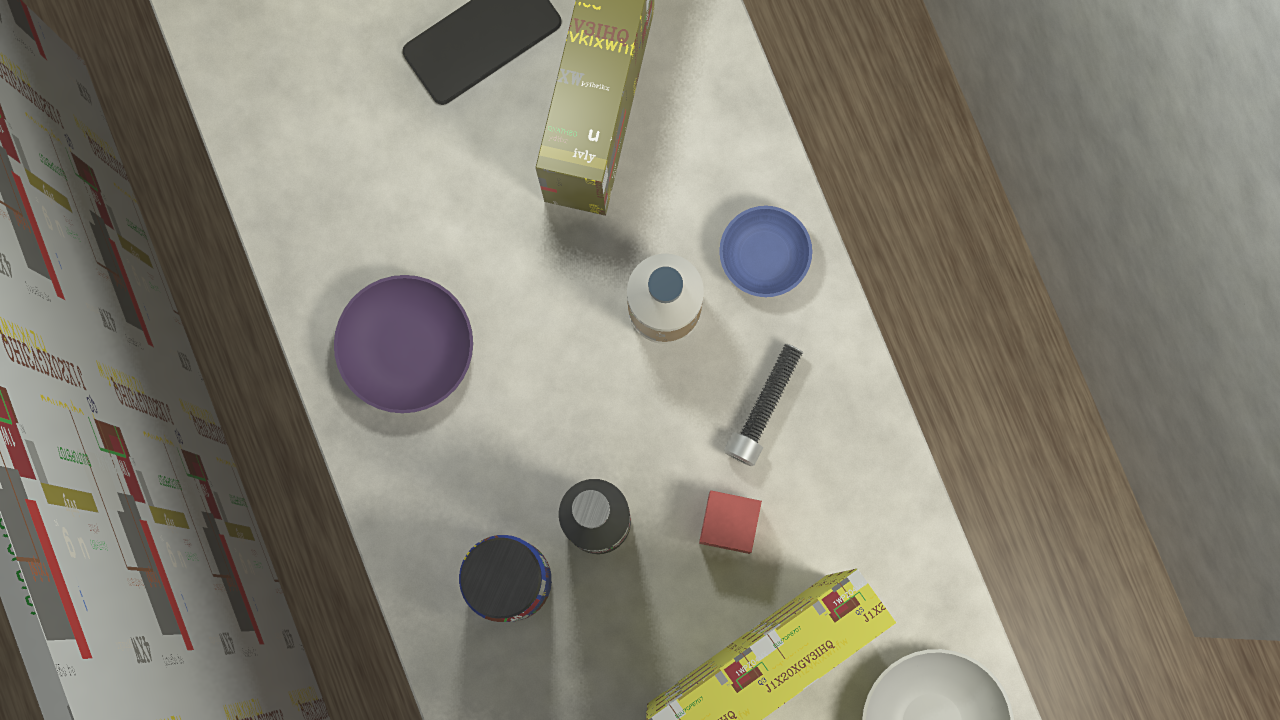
direct distance the bolt near (763, 409)–the spot at (243, 595) (m)	0.73
the bottle near (595, 516) camera distance (m)	1.67
depth to the jar near (505, 579) (m)	1.76
distance camera to the bowl near (403, 344) (m)	1.91
